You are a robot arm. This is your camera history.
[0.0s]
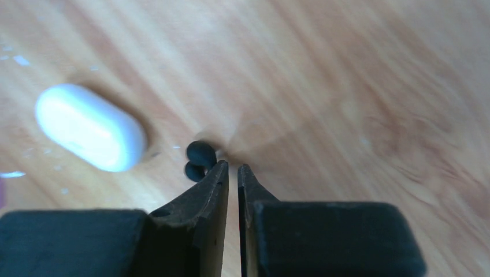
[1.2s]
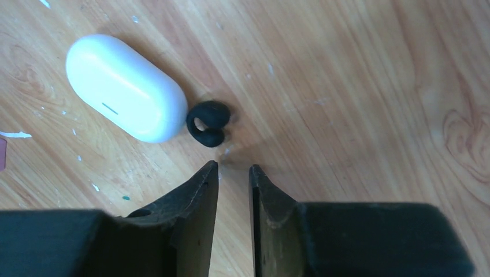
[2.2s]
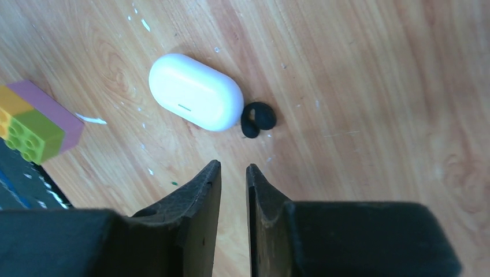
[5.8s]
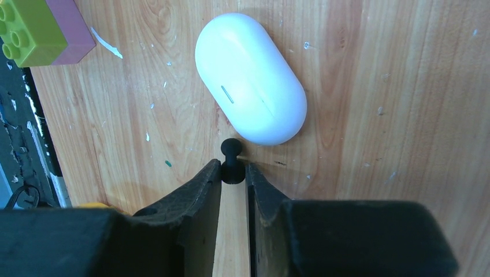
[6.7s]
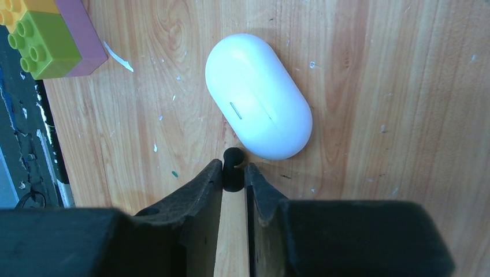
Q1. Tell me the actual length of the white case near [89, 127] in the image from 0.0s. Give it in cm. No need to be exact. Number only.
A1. 7

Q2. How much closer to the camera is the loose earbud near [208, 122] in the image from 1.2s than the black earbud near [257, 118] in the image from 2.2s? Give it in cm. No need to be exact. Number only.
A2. 3

